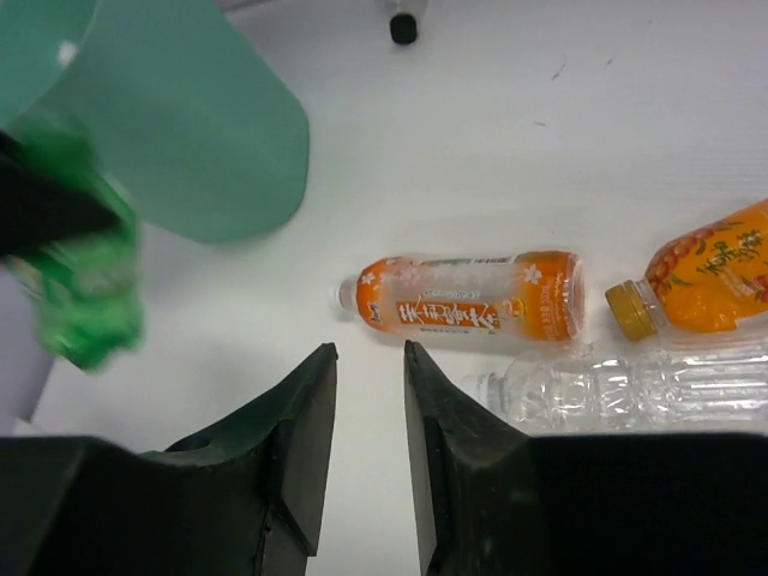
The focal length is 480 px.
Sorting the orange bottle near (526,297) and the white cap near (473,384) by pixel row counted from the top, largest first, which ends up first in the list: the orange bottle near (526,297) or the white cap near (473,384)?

The white cap.

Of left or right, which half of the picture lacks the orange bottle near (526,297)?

Left.

